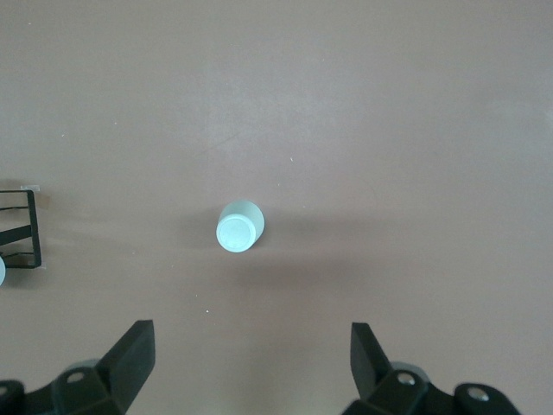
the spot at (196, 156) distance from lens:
21.2 inches.
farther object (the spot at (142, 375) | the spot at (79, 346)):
The spot at (79, 346).
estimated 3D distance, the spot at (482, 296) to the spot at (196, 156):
21.4 inches.
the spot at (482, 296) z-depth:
22.7 inches.
